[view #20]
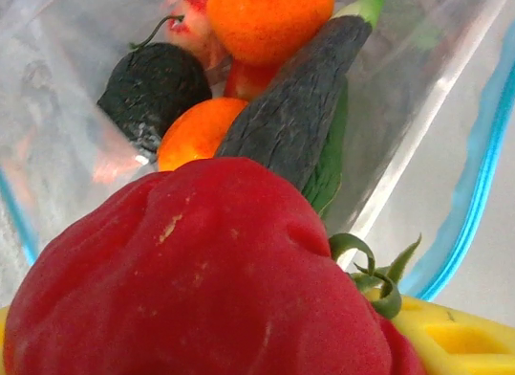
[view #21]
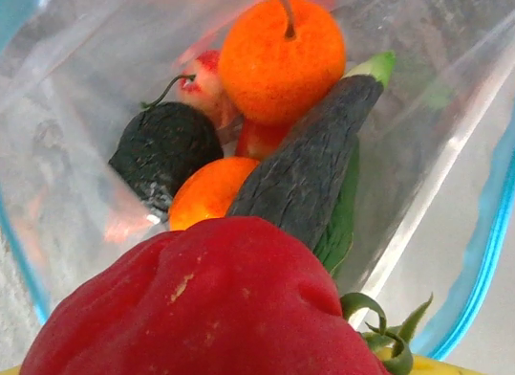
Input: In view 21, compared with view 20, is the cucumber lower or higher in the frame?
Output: lower
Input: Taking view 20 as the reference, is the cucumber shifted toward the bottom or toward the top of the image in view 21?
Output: toward the bottom
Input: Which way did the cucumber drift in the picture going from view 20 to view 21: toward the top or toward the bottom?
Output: toward the bottom
